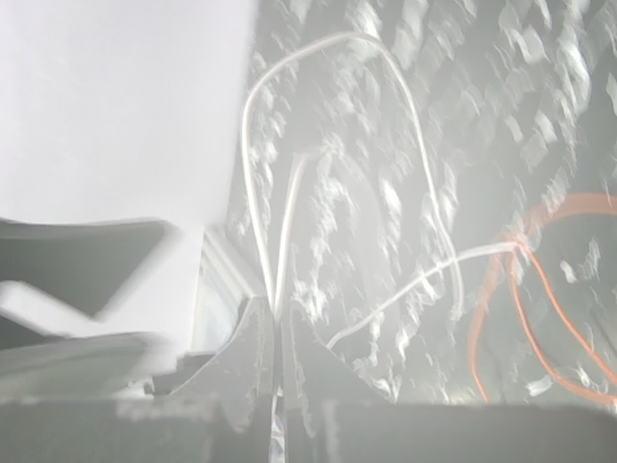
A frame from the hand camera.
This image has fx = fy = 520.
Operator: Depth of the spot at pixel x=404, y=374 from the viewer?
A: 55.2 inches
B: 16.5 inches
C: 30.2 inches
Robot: B
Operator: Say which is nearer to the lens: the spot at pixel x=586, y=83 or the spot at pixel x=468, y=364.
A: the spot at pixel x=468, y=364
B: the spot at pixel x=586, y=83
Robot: B
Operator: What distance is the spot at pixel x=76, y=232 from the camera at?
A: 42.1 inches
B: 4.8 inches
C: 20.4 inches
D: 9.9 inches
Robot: D
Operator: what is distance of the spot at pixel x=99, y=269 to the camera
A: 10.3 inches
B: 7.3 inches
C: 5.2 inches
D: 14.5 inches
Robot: A
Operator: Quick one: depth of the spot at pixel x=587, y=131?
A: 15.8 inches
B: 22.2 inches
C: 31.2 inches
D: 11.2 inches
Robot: D
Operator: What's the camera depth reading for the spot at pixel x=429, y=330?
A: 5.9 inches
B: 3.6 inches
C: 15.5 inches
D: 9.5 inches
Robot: C
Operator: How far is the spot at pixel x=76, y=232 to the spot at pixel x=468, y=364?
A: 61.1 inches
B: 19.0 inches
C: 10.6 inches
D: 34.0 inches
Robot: C
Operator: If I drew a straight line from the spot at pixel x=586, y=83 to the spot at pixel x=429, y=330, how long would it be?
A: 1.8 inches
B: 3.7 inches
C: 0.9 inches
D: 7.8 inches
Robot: D
